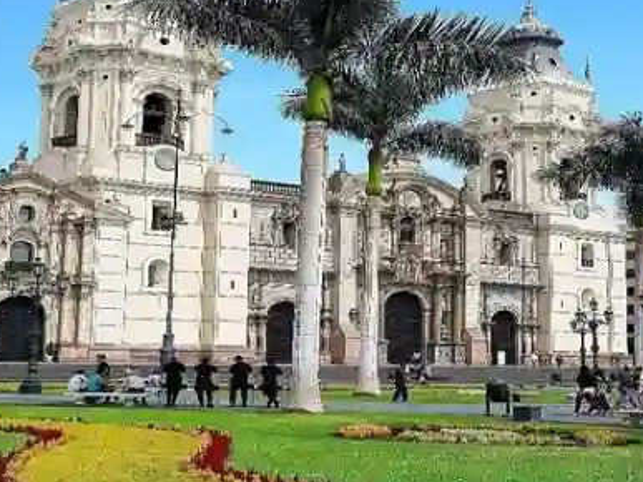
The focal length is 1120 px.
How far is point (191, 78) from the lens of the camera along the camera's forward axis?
191ft

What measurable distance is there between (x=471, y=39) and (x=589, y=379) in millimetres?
9335

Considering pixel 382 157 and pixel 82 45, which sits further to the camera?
pixel 82 45

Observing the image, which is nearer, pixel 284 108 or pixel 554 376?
pixel 284 108

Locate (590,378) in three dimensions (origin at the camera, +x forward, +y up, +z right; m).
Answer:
(28.93, -3.55, 6.98)

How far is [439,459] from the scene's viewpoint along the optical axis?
1370 centimetres

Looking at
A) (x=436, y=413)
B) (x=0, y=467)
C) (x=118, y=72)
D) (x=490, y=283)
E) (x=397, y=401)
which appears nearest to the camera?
(x=0, y=467)

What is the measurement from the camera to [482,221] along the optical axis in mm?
68111

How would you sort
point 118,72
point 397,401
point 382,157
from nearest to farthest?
1. point 397,401
2. point 382,157
3. point 118,72

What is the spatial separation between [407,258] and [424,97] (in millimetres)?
30935

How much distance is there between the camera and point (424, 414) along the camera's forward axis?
24.2m

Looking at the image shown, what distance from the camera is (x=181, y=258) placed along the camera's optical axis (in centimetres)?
5717

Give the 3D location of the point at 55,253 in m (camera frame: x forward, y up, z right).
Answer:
(54.07, -0.60, -12.85)

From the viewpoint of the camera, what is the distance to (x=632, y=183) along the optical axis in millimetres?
43474

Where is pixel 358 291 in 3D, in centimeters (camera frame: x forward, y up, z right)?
(6205, -281, 203)

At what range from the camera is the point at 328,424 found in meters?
20.0

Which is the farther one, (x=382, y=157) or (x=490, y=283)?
(x=490, y=283)

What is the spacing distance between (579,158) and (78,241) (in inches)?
953

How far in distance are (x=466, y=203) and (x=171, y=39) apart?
20736 mm

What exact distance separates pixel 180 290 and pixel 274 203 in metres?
7.59

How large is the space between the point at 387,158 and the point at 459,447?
27504 mm

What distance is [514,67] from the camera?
1046 inches

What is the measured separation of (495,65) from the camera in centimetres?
2654
